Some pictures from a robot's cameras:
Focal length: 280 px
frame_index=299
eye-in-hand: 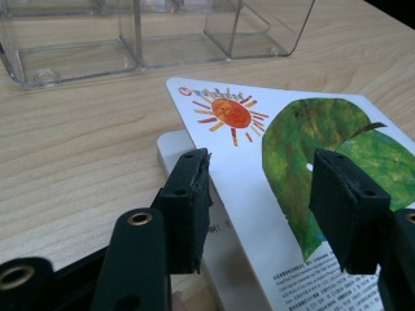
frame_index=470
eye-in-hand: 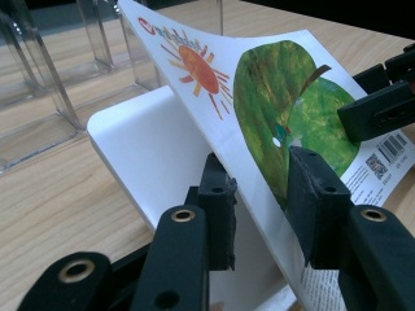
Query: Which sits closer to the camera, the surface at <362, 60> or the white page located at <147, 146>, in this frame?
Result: white page located at <147, 146>
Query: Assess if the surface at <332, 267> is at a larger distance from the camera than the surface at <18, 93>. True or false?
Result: False.
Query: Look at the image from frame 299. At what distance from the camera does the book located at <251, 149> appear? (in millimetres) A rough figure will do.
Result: 116
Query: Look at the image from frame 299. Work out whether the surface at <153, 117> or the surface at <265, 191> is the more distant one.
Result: surface at <153, 117>
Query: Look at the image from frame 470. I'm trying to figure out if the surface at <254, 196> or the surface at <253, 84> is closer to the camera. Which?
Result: surface at <254, 196>
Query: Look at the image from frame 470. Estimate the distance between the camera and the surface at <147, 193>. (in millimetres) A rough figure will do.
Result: 112
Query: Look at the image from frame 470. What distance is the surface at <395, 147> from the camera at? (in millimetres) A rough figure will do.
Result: 188
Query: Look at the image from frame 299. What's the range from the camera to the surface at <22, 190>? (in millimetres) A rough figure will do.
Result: 150
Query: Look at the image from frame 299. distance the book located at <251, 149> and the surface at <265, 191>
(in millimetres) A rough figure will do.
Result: 22
